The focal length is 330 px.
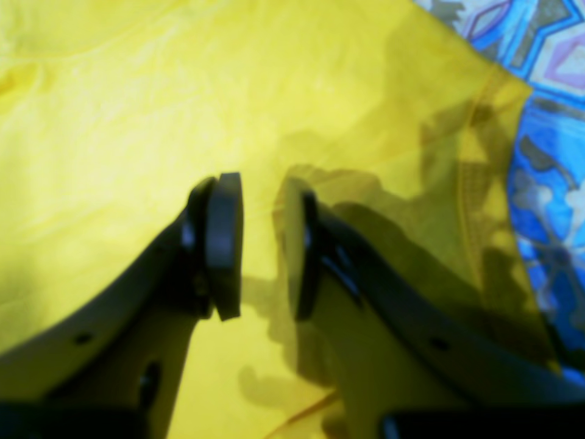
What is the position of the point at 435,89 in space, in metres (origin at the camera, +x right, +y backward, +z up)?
(0.061, -0.153, 0.056)

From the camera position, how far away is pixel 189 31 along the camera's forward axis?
7.47 inches

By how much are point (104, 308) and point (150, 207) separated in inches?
5.06

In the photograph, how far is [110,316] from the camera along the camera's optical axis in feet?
0.197

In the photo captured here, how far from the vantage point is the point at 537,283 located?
13.5 centimetres

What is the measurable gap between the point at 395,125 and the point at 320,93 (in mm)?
39

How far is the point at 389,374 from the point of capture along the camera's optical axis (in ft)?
0.215

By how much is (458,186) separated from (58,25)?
0.272 meters

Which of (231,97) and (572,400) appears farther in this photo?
(231,97)

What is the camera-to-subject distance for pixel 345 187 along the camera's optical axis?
15.6cm

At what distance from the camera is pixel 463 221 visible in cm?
14.3

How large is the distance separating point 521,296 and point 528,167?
0.164ft

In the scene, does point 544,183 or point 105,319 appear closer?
point 105,319

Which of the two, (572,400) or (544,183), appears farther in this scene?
(544,183)

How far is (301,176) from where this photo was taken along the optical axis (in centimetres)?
16.2

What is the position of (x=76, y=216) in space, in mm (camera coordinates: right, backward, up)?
(-133, -192, 2)

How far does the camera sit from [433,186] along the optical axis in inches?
5.81

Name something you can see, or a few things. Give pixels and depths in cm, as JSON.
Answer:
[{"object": "fabric", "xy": [80, 152], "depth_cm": 19.8}]
